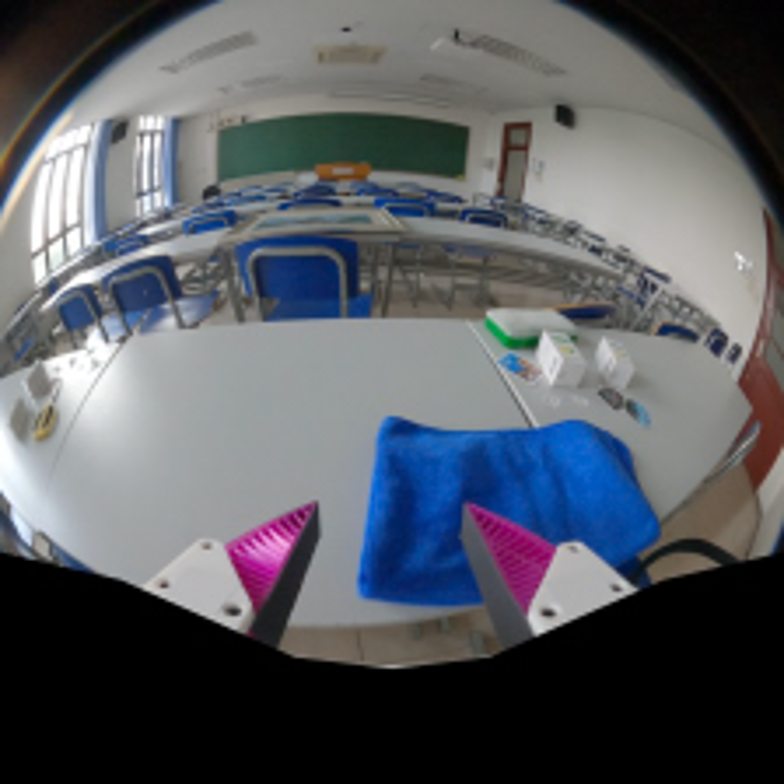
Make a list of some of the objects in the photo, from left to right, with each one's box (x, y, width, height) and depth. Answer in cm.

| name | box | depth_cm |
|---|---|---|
| blue chair | [182, 210, 56, 24] | 145.3 |
| green chalkboard | [217, 112, 252, 70] | 450.4 |
| blue chair | [234, 234, 137, 88] | 82.8 |
| blue towel | [357, 416, 305, 190] | 24.3 |
| blue chair | [374, 196, 60, 21] | 164.7 |
| blue chair | [458, 206, 50, 22] | 174.0 |
| brown door | [497, 122, 35, 81] | 438.0 |
| white small box | [536, 332, 52, 56] | 34.7 |
| blue chair | [553, 301, 67, 25] | 56.5 |
| white small box | [595, 336, 39, 52] | 37.1 |

